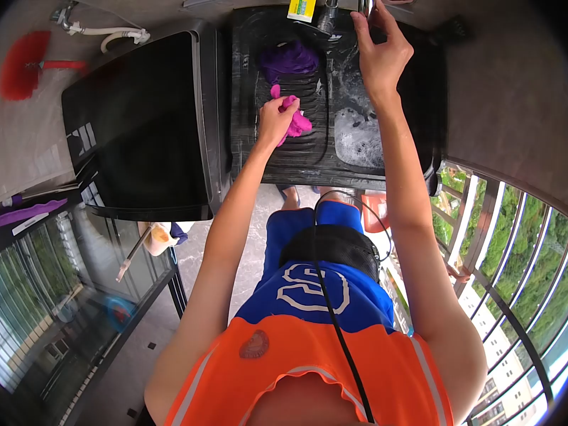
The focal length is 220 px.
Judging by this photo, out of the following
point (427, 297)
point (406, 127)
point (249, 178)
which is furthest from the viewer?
point (249, 178)

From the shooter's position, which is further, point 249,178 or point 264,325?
point 249,178

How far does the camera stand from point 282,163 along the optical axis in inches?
24.25

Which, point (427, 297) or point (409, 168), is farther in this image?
point (409, 168)

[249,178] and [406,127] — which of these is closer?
[406,127]

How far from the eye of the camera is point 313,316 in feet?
0.84

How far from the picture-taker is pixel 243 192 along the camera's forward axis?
0.39 meters

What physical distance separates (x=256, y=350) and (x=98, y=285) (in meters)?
2.86

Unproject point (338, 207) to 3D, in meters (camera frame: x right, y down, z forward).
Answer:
(0.191, -0.020, 0.751)

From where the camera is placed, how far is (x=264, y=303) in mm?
291

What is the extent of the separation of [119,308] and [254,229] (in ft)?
6.86

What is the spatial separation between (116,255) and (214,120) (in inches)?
87.52

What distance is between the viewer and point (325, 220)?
69.6 cm

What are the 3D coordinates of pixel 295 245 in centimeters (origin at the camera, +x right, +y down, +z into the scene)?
(2.7, 7.9, 52.7)

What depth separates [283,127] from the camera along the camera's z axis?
0.40 metres

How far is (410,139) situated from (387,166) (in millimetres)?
58

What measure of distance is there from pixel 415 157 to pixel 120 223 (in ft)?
7.31

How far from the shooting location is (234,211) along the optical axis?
1.241 feet

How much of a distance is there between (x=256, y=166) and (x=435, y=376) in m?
0.42

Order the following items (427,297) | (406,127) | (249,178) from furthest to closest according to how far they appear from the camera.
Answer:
(249,178) → (406,127) → (427,297)

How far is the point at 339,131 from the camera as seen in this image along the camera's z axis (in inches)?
26.44

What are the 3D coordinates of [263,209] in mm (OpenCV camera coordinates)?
(-143, -27, 1498)

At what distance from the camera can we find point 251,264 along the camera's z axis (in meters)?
1.66
